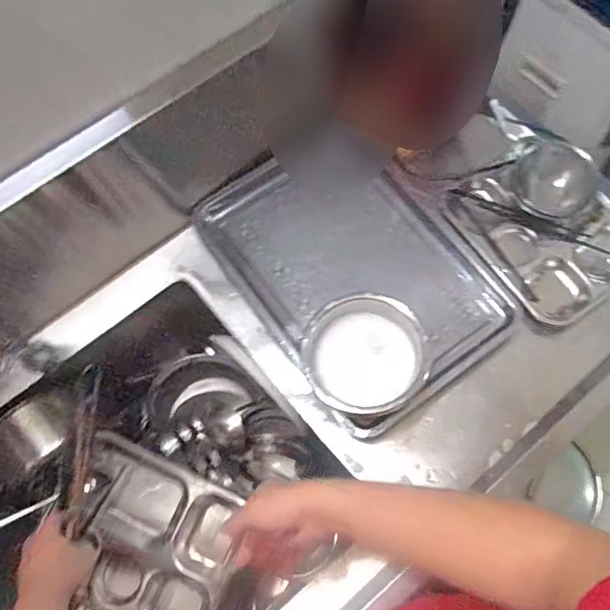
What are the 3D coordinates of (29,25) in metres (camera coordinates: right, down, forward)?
(-0.291, -0.295, 0.626)

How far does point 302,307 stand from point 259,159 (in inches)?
10.74

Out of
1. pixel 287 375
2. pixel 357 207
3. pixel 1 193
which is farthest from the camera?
pixel 357 207

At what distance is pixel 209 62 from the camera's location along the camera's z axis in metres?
0.755

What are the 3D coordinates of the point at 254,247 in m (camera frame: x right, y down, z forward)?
(-0.077, -0.089, 0.833)

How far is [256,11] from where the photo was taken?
0.731 m

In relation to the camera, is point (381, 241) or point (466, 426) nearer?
point (466, 426)

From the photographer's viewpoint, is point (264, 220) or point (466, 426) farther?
point (264, 220)

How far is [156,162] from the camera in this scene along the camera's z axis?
3.027 feet

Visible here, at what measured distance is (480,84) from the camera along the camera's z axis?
2.680ft

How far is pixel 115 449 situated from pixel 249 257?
36.3 cm

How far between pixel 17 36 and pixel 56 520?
60.0 cm

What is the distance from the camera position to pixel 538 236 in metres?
0.775

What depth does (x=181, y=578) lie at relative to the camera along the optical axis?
693 mm

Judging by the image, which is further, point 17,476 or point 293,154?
point 293,154

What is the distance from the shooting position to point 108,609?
0.676m

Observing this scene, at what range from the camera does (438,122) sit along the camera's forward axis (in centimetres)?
84.9

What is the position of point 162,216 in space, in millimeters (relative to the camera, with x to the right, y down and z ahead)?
(-253, -154, 969)

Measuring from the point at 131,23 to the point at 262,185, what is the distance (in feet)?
0.895

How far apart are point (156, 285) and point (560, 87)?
32.12 inches

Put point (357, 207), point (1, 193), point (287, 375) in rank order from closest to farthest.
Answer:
point (1, 193) < point (287, 375) < point (357, 207)

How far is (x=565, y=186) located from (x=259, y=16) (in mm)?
519

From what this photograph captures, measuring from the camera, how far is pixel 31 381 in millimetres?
792
